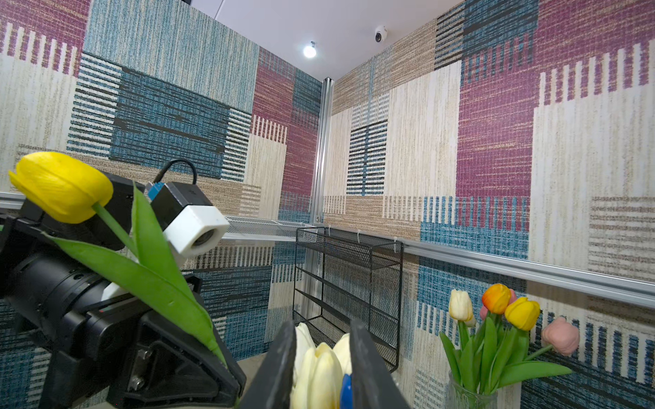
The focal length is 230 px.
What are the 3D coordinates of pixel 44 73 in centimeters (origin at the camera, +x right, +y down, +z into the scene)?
(-58.9, -25.7, 47.4)

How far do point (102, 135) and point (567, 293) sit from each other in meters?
0.989

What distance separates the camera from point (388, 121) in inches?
27.84

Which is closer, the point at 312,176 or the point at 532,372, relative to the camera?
the point at 532,372

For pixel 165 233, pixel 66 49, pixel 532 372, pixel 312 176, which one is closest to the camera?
pixel 165 233

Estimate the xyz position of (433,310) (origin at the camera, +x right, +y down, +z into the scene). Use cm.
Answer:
(25.6, 24.2, 57.9)

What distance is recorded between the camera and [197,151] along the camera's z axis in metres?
0.664

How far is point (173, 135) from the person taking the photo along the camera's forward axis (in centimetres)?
62.5

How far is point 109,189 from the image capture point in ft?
0.558

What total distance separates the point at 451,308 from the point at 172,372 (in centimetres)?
38.4

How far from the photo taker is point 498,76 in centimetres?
49.6

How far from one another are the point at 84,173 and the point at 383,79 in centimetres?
75.3

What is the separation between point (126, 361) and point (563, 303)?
1.976ft

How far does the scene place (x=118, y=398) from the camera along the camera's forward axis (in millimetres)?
153

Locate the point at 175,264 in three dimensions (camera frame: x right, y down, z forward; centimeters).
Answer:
(-10.3, 3.8, 15.6)

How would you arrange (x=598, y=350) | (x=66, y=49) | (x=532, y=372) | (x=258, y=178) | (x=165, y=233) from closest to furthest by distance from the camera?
1. (x=165, y=233)
2. (x=532, y=372)
3. (x=598, y=350)
4. (x=66, y=49)
5. (x=258, y=178)

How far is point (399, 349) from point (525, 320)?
1.183 feet

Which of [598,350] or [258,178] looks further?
[258,178]

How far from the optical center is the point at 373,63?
0.770 m

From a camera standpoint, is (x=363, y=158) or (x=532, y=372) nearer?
(x=532, y=372)

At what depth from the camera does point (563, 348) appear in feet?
1.108

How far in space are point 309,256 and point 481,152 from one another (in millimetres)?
639

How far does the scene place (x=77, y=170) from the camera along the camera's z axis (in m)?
0.155
